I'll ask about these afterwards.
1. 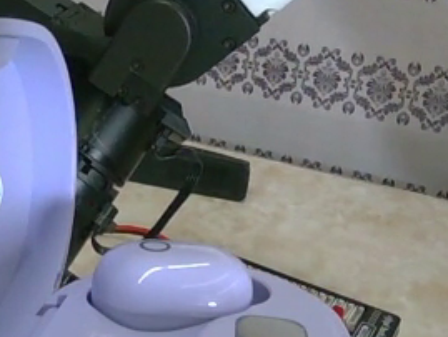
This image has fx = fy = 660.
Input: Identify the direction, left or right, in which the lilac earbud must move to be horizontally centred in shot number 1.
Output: Right.
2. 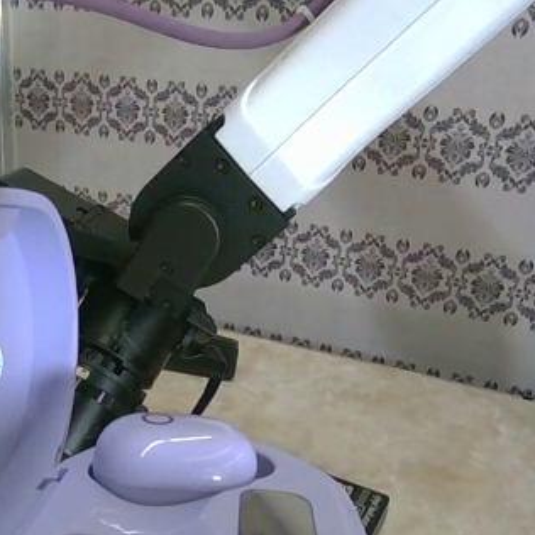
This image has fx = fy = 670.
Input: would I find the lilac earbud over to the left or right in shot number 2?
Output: Left.
